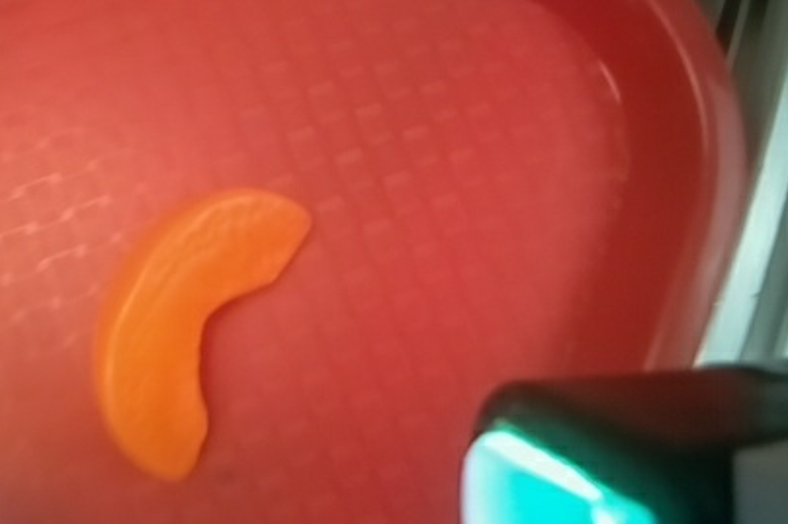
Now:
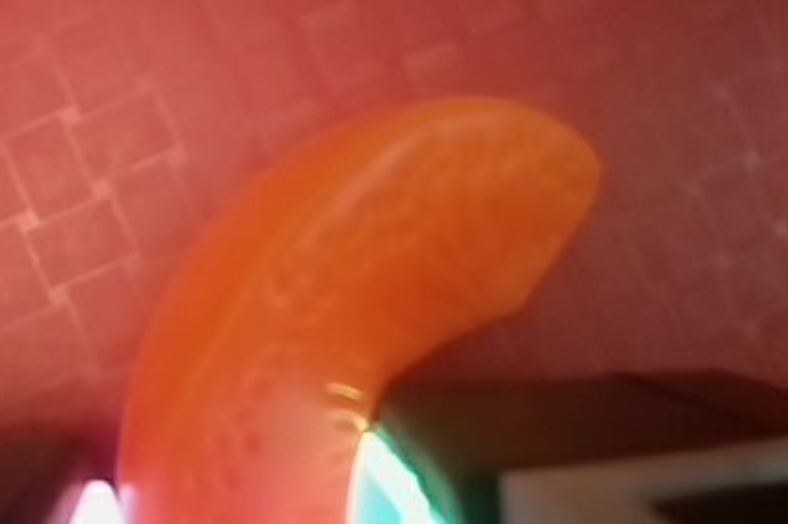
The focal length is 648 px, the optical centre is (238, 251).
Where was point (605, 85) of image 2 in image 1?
[317, 178]
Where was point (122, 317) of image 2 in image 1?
[74, 275]
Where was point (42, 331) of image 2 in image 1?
[35, 279]
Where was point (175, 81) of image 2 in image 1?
[107, 166]
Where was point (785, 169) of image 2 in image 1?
[414, 224]
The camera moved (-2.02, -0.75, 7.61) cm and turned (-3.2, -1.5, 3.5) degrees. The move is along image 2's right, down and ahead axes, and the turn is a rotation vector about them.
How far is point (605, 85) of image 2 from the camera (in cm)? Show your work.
Same point in image 1: (317, 178)
Lens distortion: too large to triangulate
Depth ≈ 7.0 cm
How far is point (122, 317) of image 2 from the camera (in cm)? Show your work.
Same point in image 1: (74, 275)
Lens distortion: small
Without the rotation = (74, 275) rotated by (3.2, 1.5, -3.5) degrees = (93, 248)
Parallax in y = 248 - 317 = -69 px
Pixels from centre = 248 - 251 = -3 px
Depth = (focal length × move down - pixels from centre × move ahead) / parallax = (648 × (-0.75) - (-3) × 7.61) / (-69) = (-486 - (-22.83)) / (-69) = -463.17 / (-69) = 6.7 cm
